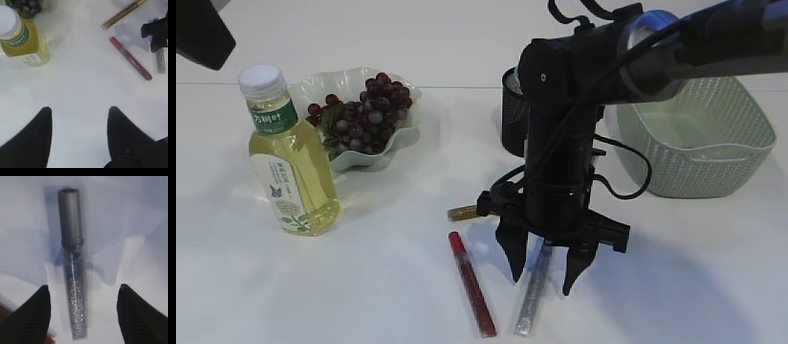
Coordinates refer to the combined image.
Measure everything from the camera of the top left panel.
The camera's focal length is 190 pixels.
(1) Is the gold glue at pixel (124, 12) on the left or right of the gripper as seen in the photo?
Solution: right
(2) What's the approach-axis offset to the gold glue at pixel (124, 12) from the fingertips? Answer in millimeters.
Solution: 359
